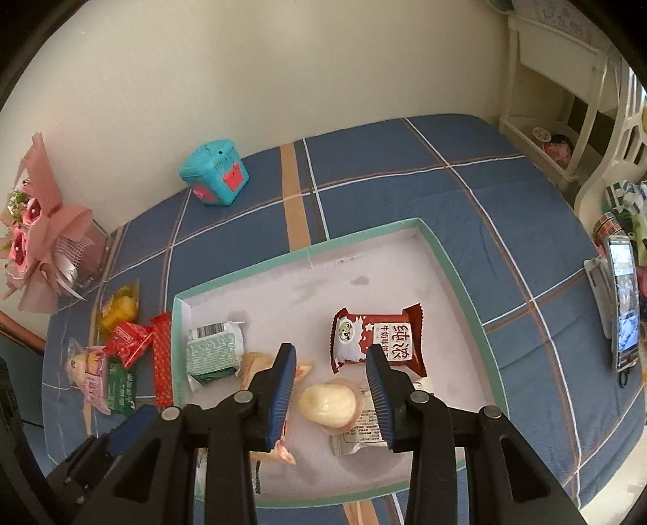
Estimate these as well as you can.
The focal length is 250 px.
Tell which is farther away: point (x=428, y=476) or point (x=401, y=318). It's point (x=401, y=318).
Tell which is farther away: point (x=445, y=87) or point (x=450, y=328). It's point (x=445, y=87).
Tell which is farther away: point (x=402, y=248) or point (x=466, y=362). It's point (x=402, y=248).
